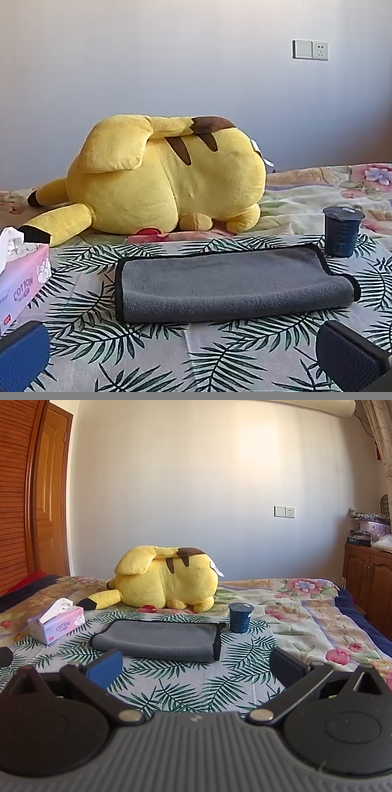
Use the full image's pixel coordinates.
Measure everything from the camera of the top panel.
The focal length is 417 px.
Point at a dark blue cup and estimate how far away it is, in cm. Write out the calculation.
Location: (342, 230)
Endpoints: (343, 207), (343, 258)
Size in the image = 258 − 207 = 51 px
Physical size ≈ 7.8 cm
Distance = focal length × physical size ÷ size in the image = 417 × 7.8 ÷ 51 = 63.8 cm
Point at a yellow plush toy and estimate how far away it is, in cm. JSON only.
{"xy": [165, 183], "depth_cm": 75.0}
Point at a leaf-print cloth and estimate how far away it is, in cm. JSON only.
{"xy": [182, 378], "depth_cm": 36.1}
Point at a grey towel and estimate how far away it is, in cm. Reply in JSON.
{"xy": [232, 286], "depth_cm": 51.2}
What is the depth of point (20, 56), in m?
1.557
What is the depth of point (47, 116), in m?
1.662
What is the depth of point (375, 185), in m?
1.014
